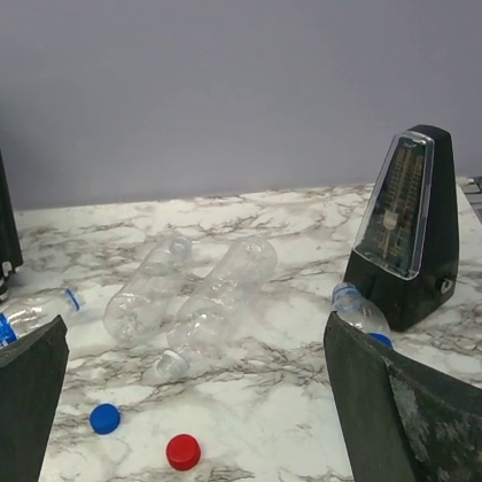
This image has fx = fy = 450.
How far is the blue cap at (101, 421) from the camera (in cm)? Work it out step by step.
Actual span: about 3.0 cm
Edges: (93, 430), (115, 408)
Apparent span = sqrt((115 - 93)^2 + (430 - 408)^2) = 31 px
Distance from the camera = focal length * actual span / apparent span = 450 * 3.0 / 31 = 43.5 cm
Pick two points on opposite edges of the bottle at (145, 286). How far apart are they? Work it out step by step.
Actual span: about 5.9 cm
Edges: (131, 278), (171, 300)
Apparent span = sqrt((171 - 131)^2 + (300 - 278)^2) = 46 px
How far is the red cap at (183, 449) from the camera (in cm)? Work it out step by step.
Actual span: about 3.1 cm
Edges: (183, 434), (183, 469)
Apparent span = 469 - 434 = 35 px
Distance from the camera = focal length * actual span / apparent span = 450 * 3.1 / 35 = 39.9 cm
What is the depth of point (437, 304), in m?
0.506
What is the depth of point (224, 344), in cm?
52.2
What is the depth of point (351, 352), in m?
0.121
